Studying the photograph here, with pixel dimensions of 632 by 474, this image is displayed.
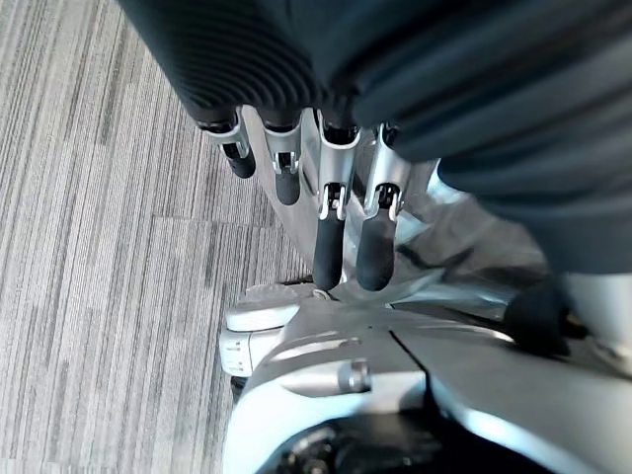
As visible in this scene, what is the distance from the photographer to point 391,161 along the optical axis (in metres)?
0.11

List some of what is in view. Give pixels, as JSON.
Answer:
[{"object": "grey striped carpet floor", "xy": [88, 247]}]

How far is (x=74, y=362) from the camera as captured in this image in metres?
0.58

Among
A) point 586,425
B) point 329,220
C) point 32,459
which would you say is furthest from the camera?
point 32,459

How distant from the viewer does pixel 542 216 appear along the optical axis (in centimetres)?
6.3

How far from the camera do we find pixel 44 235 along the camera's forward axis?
0.60 meters

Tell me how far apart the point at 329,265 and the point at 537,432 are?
12.9 centimetres

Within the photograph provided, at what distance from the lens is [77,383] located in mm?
580

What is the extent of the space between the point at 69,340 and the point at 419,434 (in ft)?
2.39

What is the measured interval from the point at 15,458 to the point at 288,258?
63.7cm

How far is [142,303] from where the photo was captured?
0.60 m

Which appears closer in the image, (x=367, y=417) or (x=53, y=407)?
(x=367, y=417)

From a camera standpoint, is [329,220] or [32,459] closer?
[329,220]

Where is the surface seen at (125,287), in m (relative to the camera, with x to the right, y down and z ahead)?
(-0.385, 0.065, 0.600)

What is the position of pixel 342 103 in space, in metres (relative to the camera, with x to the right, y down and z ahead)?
(0.004, -0.036, 0.074)

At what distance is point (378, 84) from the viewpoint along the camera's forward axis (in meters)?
0.06

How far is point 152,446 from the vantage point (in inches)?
22.73

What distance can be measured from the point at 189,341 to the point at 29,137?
1.712ft
